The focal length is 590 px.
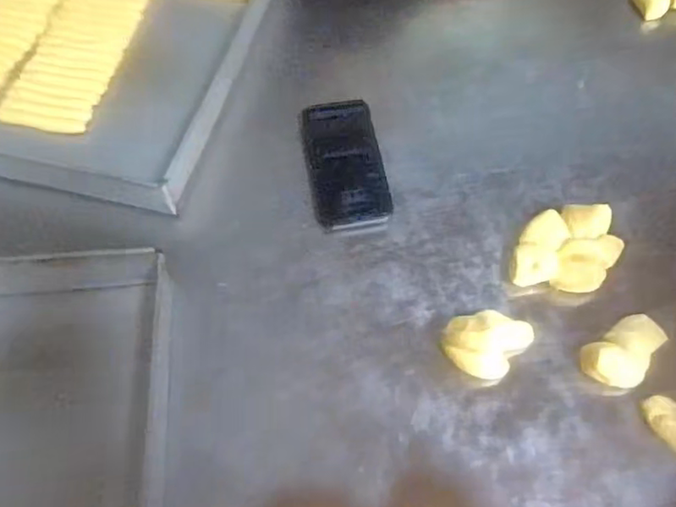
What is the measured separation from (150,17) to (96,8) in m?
0.082

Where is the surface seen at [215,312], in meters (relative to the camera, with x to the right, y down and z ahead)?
(-0.122, 0.059, 0.586)

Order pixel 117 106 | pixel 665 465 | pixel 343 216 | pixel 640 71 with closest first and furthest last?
pixel 665 465 → pixel 343 216 → pixel 117 106 → pixel 640 71

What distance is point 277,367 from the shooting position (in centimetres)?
56.8

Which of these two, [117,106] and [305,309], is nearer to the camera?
[305,309]

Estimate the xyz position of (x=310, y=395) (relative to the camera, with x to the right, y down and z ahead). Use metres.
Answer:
(-0.026, 0.135, 0.556)

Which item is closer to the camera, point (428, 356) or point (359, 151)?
point (428, 356)

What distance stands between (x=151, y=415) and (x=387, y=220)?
30.7 centimetres

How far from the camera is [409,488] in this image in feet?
1.665

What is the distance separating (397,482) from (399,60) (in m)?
0.529

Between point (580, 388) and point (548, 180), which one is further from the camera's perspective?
point (548, 180)

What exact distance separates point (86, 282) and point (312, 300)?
0.230 m

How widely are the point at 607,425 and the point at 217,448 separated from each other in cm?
35.8

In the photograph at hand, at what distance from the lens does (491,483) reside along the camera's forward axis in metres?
0.510

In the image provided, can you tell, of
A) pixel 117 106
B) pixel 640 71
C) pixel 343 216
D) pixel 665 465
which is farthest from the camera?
pixel 640 71

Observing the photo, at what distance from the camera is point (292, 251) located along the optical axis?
61.9cm

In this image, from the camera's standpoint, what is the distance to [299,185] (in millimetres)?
661

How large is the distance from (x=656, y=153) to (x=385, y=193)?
0.319m

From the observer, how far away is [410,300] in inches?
23.47

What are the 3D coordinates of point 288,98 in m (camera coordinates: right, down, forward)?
(-0.060, -0.189, 0.733)

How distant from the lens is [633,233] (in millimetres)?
621

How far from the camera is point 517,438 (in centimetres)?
52.7

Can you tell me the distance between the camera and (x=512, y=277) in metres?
0.593
